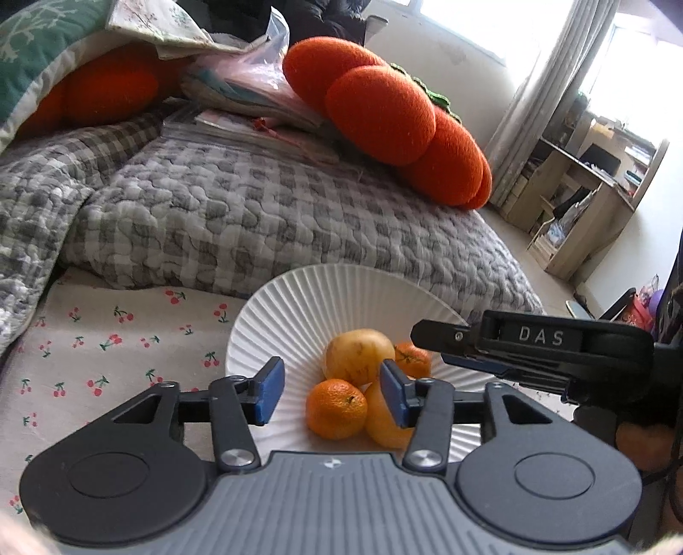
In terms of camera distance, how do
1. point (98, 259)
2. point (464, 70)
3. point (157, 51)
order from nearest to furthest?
point (98, 259)
point (157, 51)
point (464, 70)

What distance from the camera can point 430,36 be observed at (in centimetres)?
150.4

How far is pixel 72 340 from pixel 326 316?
0.658 feet

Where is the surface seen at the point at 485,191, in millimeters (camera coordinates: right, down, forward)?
(227, -148, 415)

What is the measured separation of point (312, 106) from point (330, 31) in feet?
1.848

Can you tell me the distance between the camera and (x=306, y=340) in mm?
228

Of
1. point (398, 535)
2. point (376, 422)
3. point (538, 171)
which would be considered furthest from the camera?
point (538, 171)

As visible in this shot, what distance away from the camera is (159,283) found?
0.773ft

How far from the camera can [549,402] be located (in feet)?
0.990

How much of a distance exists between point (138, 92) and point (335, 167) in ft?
0.947

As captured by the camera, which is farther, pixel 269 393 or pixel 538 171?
pixel 538 171

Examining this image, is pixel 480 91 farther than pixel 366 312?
Yes

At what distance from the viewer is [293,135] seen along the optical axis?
0.385 meters

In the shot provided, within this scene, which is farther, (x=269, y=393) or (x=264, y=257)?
(x=264, y=257)

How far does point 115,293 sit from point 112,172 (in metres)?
0.168

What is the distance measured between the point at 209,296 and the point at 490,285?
0.946ft

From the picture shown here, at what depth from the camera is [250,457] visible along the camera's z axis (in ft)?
0.199

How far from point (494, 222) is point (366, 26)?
161.4 cm

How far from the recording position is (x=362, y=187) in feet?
1.149

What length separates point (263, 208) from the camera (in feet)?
0.841

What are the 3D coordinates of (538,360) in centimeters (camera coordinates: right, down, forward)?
(8.5, 2.8, 10.9)

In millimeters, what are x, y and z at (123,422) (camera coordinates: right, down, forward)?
(-57, 36, 68)

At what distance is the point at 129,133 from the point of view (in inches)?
12.47
